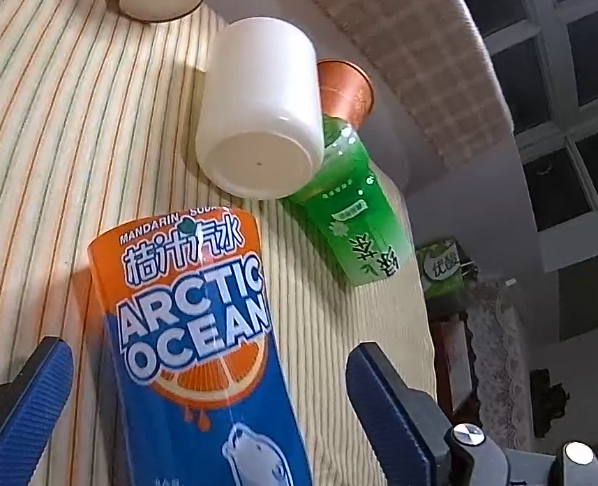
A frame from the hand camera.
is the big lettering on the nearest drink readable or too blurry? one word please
readable
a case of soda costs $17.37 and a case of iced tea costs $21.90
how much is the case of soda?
it's $17.37
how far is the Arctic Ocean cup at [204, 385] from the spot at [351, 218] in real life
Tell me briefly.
Roughly 19.7cm in a straight line.
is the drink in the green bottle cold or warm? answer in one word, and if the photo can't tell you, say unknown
unknown
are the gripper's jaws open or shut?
they're open, with a wide gap between them.
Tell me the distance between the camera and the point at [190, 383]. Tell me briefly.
I'd estimate 12.1cm.
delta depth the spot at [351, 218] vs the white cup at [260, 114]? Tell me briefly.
by 9.5cm
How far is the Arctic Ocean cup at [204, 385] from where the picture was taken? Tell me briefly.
It's about 12.1cm away.
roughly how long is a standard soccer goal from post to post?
a full-size soccer goal is about 7.32 metres wide between the posts.
